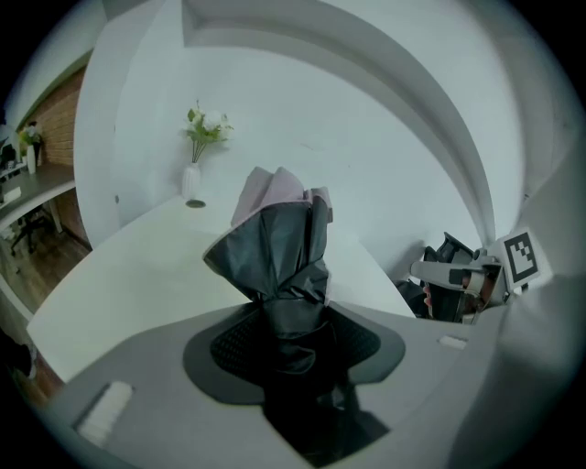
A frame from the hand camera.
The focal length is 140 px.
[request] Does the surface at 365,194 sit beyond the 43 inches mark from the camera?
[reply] No
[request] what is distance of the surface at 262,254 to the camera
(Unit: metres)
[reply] Approx. 0.096 metres
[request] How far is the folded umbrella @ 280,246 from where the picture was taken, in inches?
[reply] Approx. 3.8 inches
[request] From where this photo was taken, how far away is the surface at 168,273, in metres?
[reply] Approx. 0.185 metres
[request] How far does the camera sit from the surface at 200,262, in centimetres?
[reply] Approx. 23.6 centimetres
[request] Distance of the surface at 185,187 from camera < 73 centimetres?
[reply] Yes
